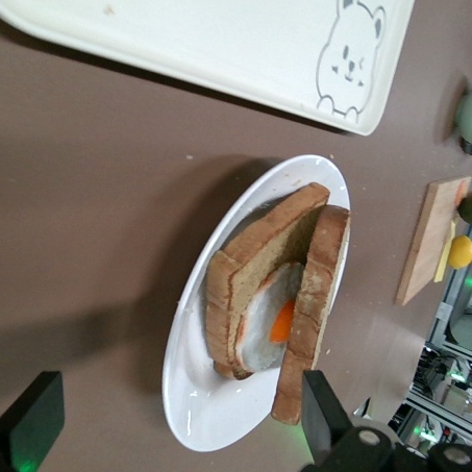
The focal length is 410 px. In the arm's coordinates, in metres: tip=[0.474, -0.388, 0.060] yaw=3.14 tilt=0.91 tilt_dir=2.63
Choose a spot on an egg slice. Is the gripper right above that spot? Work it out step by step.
Egg slice: pixel (257, 351)
Where the gripper would land: (89, 311)
Error right in the image: about 0.098 m
Error up in the image: about -0.078 m
Image right, in the arm's axes = (cos(yaw), sin(yaw)) = (cos(3.14), sin(3.14)) = (-1.000, 0.002)
Image up, in the arm's axes = (-sin(yaw), cos(yaw)) = (-0.002, -1.000)
Move = error right * image right + error up * image up = 0.098 * (-1.000, 0.002) + (-0.078) * (-0.002, -1.000) = (-0.098, 0.078) m
Target = tip + move = (0.474, -0.388) + (-0.098, 0.078) = (0.376, -0.310) m
Length of the move = sqrt((-0.098)^2 + 0.078^2) = 0.125 m
Lined up (within 0.02 m)? 0.125 >= 0.02, so no
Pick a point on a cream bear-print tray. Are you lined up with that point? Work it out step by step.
Cream bear-print tray: pixel (303, 44)
Where the gripper would land: (89, 311)
Error right in the image: about 0.190 m
Error up in the image: about 0.113 m
Image right, in the arm's axes = (cos(yaw), sin(yaw)) = (cos(3.14), sin(3.14)) = (-1.000, 0.002)
Image up, in the arm's axes = (-sin(yaw), cos(yaw)) = (-0.002, -1.000)
Move = error right * image right + error up * image up = 0.190 * (-1.000, 0.002) + 0.113 * (-0.002, -1.000) = (-0.190, -0.113) m
Target = tip + move = (0.474, -0.388) + (-0.190, -0.113) = (0.284, -0.501) m
Length of the move = sqrt((-0.190)^2 + (-0.113)^2) = 0.221 m
Lined up (within 0.02 m)? 0.221 >= 0.02, so no
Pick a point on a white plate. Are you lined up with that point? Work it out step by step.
White plate: pixel (210, 410)
Where the gripper would land: (89, 311)
Error right in the image: about 0.066 m
Error up in the image: about -0.121 m
Image right, in the arm's axes = (cos(yaw), sin(yaw)) = (cos(3.14), sin(3.14)) = (-1.000, 0.002)
Image up, in the arm's axes = (-sin(yaw), cos(yaw)) = (-0.002, -1.000)
Move = error right * image right + error up * image up = 0.066 * (-1.000, 0.002) + (-0.121) * (-0.002, -1.000) = (-0.066, 0.121) m
Target = tip + move = (0.474, -0.388) + (-0.066, 0.121) = (0.408, -0.267) m
Length of the move = sqrt((-0.066)^2 + 0.121^2) = 0.138 m
Lined up (within 0.02 m)? 0.138 >= 0.02, so no
